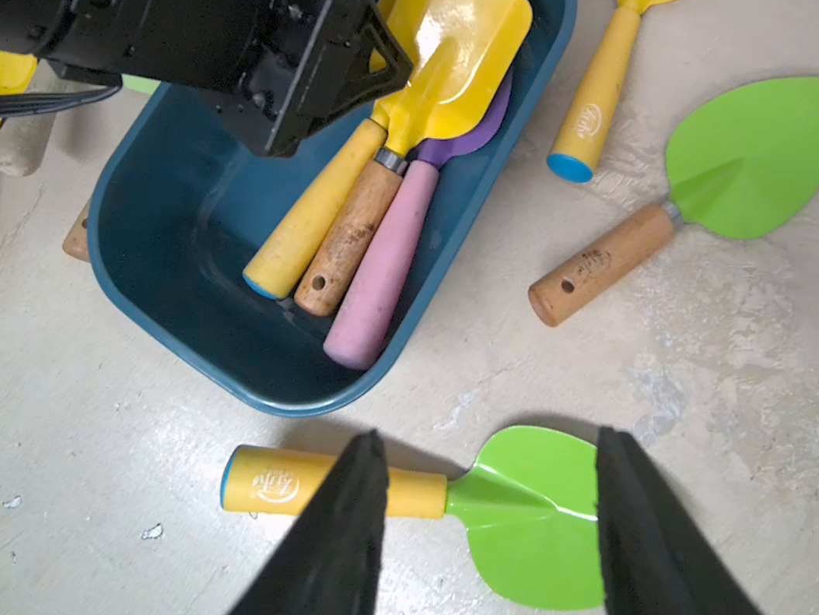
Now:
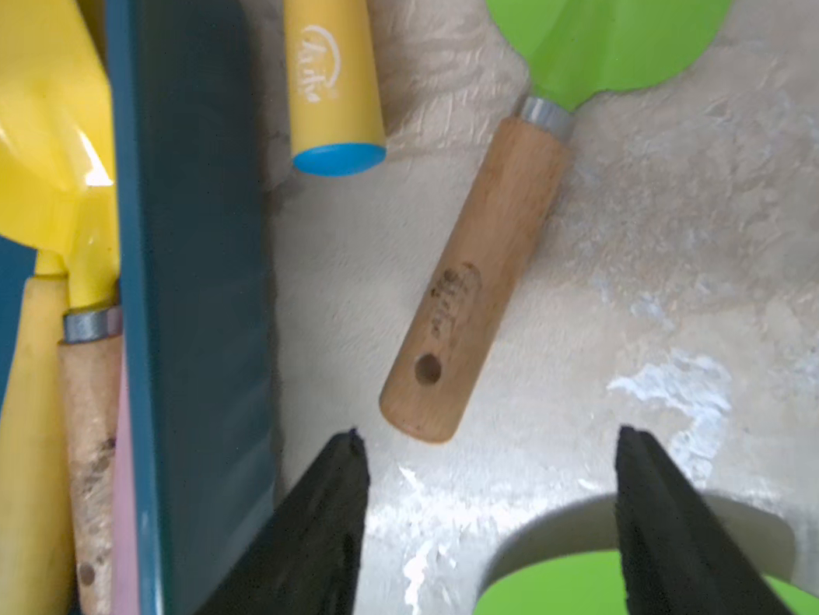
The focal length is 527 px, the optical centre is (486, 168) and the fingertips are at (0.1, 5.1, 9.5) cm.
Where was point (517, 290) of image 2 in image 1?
[610, 286]
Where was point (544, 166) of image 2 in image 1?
[661, 236]
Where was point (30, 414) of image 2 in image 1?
[338, 187]
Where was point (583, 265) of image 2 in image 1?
[644, 300]
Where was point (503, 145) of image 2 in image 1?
[647, 214]
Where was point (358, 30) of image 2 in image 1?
[609, 119]
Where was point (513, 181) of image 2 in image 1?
[645, 232]
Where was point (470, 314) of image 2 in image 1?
[598, 275]
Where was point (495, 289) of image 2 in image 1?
[614, 273]
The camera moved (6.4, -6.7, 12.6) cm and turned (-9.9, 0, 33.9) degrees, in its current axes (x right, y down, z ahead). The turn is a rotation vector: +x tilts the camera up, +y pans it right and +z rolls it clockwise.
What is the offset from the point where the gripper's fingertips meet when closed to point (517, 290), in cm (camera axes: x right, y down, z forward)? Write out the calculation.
In image 1: (610, 286)
Lens distortion: small
With the camera's turn undone = (610, 286) rotated by (9.9, 0, -33.9) degrees = (627, 111)
Shift in y = 111 − 290 = -179 px
Pixels from centre = 111 − 168 = -57 px
Depth = (focal length × move down − pixels from centre × move ahead) / shift = (527 × (-6.7) − (-57) × 12.6) / (-179) = (-3530.9 − (-718.2)) / (-179) = -2812.7 / (-179) = 15.7 cm
Right of the camera ≈ 0.9 cm
Down from the camera ≈ 3.4 cm
From the fingertips = (right, down, depth) − fingertips = (0.9, 3.4, 15.7) − (0.1, 5.1, 9.5) = (0.8, -1.7, 6.2) cm
Between the fingers? no
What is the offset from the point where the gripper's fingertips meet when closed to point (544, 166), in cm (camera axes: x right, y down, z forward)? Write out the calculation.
In image 1: (661, 236)
Lens distortion: small
With the camera's turn undone = (661, 236) rotated by (9.9, 0, -33.9) degrees = (645, 40)
Shift in y = 40 − 166 = -126 px
Pixels from centre = 40 − 168 = -128 px
Depth = (focal length × move down − pixels from centre × move ahead) / shift = (527 × (-6.7) − (-128) × 12.6) / (-126) = (-3530.9 − (-1612.8)) / (-126) = -1918.1 / (-126) = 15.2 cm
Right of the camera = (x − centre x) × depth / focal length = (544 − 486) × 15.2 / 527 = 1.7 cm
Down from the camera = (y − centre y) × depth / focal length = (166 − 168) × 15.2 / 527 = -0.1 cm
From the fingertips = (right, down, depth) − fingertips = (1.7, -0.1, 15.2) − (0.1, 5.1, 9.5) = (1.6, -5.2, 5.7) cm
Between the fingers? no
